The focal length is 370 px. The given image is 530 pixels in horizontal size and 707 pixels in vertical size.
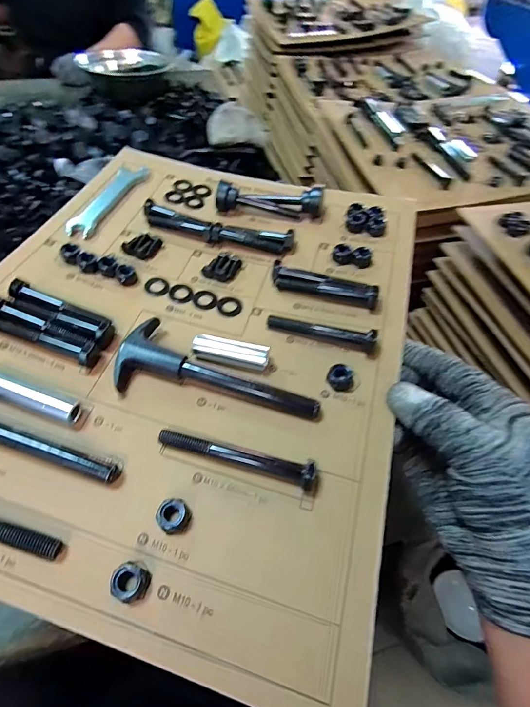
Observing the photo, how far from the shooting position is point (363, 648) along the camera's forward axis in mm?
162

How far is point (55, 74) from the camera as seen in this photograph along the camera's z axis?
1.11 metres

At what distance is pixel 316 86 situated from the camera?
0.76 meters

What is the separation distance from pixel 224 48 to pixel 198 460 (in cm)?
276.7

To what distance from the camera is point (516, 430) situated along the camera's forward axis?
0.20 m

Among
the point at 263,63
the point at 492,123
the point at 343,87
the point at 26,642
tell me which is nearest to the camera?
the point at 26,642

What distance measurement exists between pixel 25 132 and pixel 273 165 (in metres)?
0.53

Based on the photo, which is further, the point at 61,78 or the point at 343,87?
the point at 61,78

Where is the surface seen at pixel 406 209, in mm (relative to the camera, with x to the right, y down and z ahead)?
(126, -129, 343)

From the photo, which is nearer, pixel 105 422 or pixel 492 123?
pixel 105 422

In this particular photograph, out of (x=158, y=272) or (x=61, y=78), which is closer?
(x=158, y=272)

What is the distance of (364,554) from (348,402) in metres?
0.09

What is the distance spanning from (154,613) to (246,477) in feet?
0.26

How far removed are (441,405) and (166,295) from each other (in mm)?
202

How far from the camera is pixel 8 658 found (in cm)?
33.3

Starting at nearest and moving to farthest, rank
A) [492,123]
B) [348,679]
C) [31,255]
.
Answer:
[348,679]
[31,255]
[492,123]

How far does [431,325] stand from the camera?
0.55 m

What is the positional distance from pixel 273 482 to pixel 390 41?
1.09m

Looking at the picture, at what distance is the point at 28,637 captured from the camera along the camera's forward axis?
1.147 feet

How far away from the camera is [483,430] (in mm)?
196

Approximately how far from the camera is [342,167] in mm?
605

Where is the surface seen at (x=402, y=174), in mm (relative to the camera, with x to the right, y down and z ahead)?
(196, -256, 550)

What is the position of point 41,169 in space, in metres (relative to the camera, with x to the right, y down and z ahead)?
(-0.431, -0.352, 0.687)
